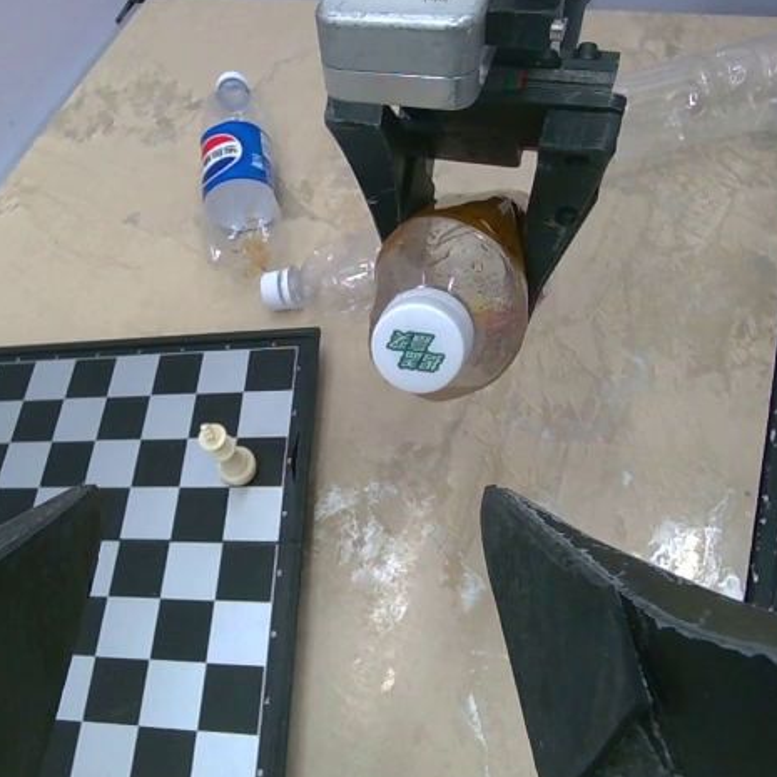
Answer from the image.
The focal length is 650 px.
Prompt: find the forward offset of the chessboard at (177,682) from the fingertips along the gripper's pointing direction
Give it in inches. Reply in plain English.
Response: The forward offset of the chessboard at (177,682) from the gripper's fingertips along the gripper's pointing direction is 2 inches.

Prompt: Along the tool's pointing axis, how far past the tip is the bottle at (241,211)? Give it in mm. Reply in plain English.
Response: The approach-axis offset between the TCP and the bottle at (241,211) is 364 millimeters.

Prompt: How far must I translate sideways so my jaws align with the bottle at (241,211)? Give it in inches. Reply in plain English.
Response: Measured sideways from the fingers, the position of the bottle at (241,211) is 2 inches left.

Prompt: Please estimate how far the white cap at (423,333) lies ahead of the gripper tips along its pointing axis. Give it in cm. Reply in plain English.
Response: In the pointing direction, the distance still to close between the jaws and the white cap at (423,333) is 6 centimeters.

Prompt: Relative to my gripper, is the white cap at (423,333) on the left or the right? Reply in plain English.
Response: For alignment with the white cap at (423,333), the direction of travel is right.

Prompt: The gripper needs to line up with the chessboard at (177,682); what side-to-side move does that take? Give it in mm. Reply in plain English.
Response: The lateral shift required before the jaws line up with the chessboard at (177,682) is 76 millimeters left.

